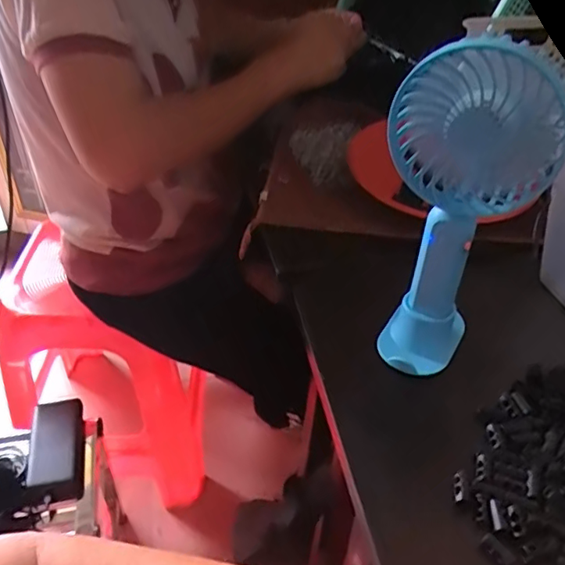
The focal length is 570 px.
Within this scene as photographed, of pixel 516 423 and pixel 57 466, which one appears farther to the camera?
pixel 57 466

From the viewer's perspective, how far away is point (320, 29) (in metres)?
0.79

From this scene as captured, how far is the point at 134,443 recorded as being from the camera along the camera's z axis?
1.02 meters

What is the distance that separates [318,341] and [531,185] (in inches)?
11.42

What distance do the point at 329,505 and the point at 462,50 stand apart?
568mm

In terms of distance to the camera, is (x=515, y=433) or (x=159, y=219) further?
(x=159, y=219)

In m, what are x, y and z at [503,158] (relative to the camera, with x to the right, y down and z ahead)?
(0.134, -0.075, 0.345)

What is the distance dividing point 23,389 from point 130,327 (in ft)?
1.62

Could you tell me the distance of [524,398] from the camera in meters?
0.39

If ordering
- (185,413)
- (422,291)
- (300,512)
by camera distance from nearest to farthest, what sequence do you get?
(422,291) < (300,512) < (185,413)

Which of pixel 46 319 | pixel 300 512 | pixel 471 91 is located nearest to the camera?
pixel 471 91

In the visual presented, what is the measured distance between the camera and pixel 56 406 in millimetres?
876

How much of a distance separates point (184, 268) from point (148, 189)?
12.6 centimetres

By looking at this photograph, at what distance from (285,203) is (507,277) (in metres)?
0.24

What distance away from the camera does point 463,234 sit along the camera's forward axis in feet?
1.22

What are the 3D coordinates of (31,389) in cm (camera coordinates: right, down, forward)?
(-54.0, 23.0, 120.4)

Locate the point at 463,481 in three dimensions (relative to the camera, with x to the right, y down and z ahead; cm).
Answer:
(10.7, 11.9, 34.0)

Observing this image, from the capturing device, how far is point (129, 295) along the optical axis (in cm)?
80.5

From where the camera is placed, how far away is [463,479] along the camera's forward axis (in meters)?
0.34

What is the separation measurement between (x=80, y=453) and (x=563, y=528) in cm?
71.2

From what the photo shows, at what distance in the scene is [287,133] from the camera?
0.72m

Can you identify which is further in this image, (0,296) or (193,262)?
(0,296)

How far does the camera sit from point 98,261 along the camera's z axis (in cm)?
78.5
